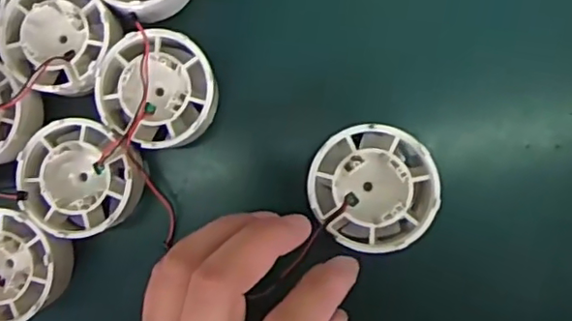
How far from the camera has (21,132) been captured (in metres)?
0.265

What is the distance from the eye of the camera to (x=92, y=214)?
27.1cm

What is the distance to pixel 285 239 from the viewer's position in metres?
0.221

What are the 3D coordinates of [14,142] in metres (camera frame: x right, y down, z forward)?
(-0.124, -0.008, 0.264)

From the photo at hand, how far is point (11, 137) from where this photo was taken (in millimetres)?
262

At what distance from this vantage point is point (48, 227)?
261 mm

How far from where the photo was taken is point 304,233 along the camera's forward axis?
0.744 feet

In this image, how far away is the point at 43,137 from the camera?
26.1cm

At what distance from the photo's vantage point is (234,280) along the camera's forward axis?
0.203 meters

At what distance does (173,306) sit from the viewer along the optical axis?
0.686 feet
